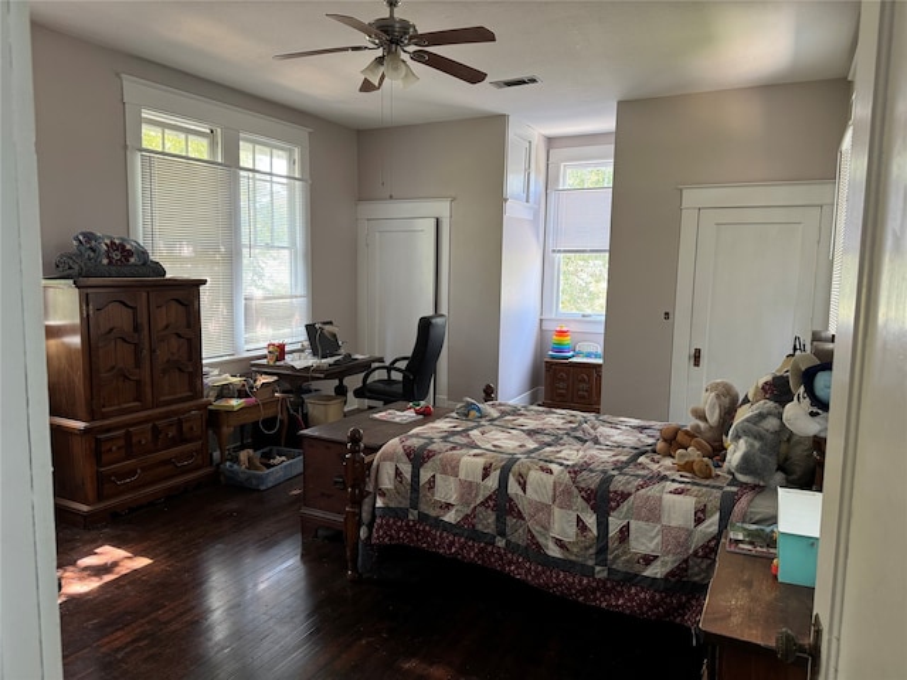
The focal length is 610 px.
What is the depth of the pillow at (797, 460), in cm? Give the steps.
Endpoints: (796, 434), (796, 487)
Actual size ≈ 20.1 cm
Size in pixels = 487 - 434 = 53 px
Distance = focal length × actual size / size in pixels = 610 × 20.1 / 53 = 231.3 cm
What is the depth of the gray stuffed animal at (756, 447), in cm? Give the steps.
Endpoints: (760, 400), (760, 486)
Actual size ≈ 32.5 cm
Size in pixels = 486 - 400 = 86 px
Distance = focal length × actual size / size in pixels = 610 × 32.5 / 86 = 230.5 cm
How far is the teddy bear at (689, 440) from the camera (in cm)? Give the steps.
Endpoints: (655, 448), (715, 451)
Actual size ≈ 27.9 cm
Size in pixels = √((715 - 655)² + (451 - 448)²) = 60 px
Distance = focal length × actual size / size in pixels = 610 × 27.9 / 60 = 283.6 cm
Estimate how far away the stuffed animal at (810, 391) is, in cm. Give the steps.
Endpoints: (810, 354), (803, 437)
Actual size ≈ 27.3 cm
Size in pixels = √((810 - 803)² + (437 - 354)²) = 83 px
Distance = focal length × actual size / size in pixels = 610 × 27.3 / 83 = 200.6 cm
